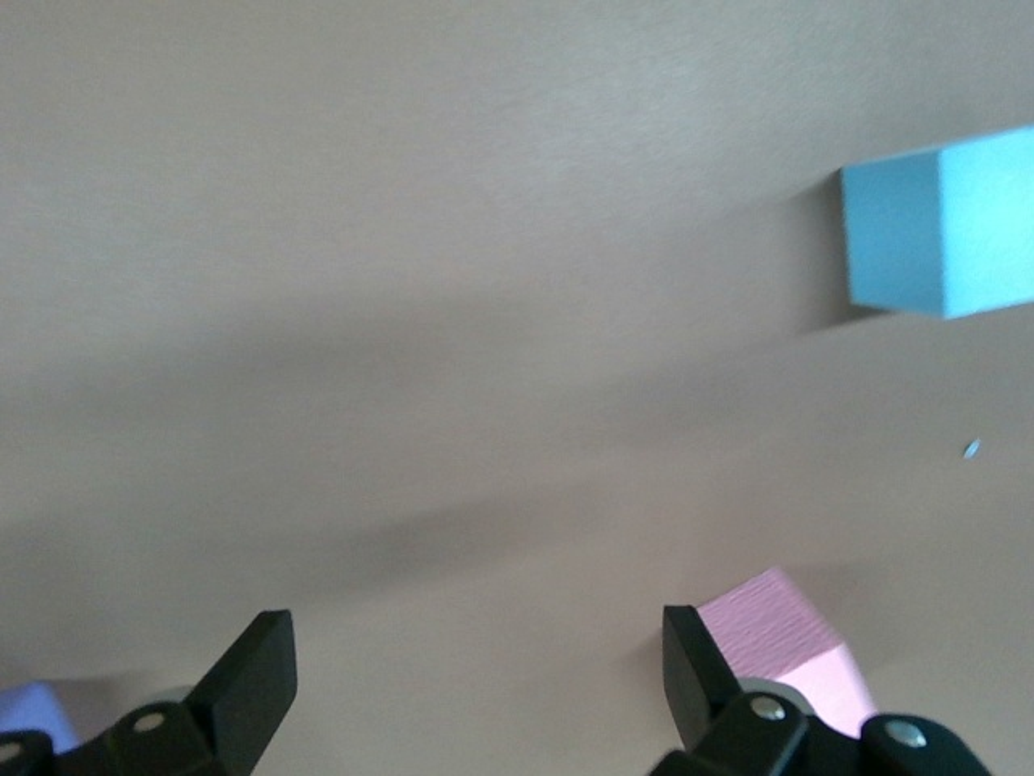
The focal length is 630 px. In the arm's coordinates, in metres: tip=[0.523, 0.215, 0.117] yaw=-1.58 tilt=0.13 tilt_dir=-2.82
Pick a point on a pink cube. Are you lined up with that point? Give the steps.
Pink cube: pixel (792, 639)
Going straight down, the gripper lands at: (482, 460)
Error right in the image ≈ 0.134 m
Error up in the image ≈ -0.074 m
Image right, in the arm's axes = (cos(yaw), sin(yaw)) = (cos(-1.58), sin(-1.58)) = (-0.009, -1.000)
Image up, in the arm's axes = (-sin(yaw), cos(yaw)) = (1.000, -0.009)
Move = error right × image right + error up × image up = 0.134 × (-0.009, -1.000) + (-0.074) × (1.000, -0.009) = (-0.075, -0.133) m
New position = tip + move = (0.523, 0.215) + (-0.075, -0.133) = (0.448, 0.082) m
Distance to move = √((-0.075)² + (-0.133)²) = 0.153 m
Lined up (within 0.02 m)? 0.153 ≥ 0.02, so no
